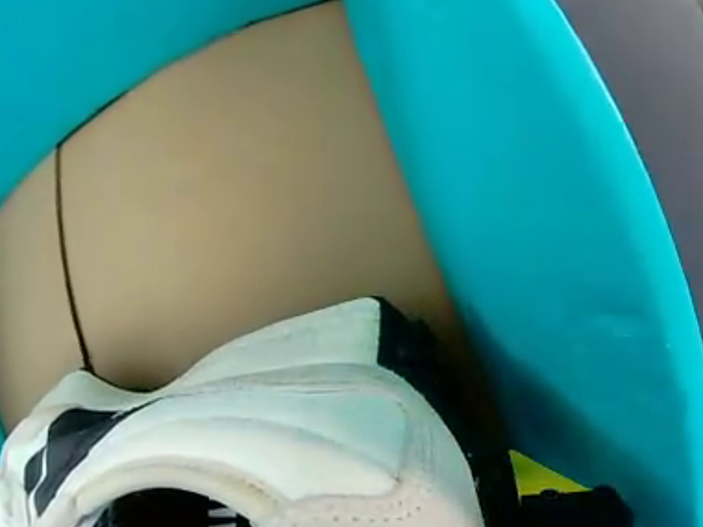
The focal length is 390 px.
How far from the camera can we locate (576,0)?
20.2 centimetres

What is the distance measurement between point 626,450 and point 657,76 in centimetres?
26.6

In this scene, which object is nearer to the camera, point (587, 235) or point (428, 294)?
point (587, 235)

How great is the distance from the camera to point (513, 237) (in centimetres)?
8.5

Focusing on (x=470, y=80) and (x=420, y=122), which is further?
(x=420, y=122)

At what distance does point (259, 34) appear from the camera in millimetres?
200

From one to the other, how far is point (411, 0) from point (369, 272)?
4.59 inches

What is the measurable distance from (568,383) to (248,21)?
0.796ft

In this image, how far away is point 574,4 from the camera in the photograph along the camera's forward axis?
0.660ft

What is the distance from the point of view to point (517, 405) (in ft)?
0.423

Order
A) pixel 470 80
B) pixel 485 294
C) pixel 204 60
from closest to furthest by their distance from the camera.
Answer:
pixel 470 80
pixel 485 294
pixel 204 60

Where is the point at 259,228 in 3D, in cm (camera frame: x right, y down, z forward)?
(-4.5, -1.7, 18.6)

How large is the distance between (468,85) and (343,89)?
12.6 cm

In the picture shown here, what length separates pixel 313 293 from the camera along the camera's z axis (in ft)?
0.590

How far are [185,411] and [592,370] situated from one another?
8.9 cm

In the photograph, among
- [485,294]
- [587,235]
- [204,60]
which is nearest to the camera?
[587,235]

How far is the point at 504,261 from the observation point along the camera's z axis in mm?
97

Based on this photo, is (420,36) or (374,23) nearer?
(420,36)

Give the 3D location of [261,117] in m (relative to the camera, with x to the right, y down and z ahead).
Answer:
(-0.051, -0.076, 0.193)

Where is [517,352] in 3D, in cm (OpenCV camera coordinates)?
(5.1, 2.7, 11.0)

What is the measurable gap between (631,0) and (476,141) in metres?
0.280

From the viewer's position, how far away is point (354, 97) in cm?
18.9

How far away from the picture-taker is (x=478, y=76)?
7.3 cm
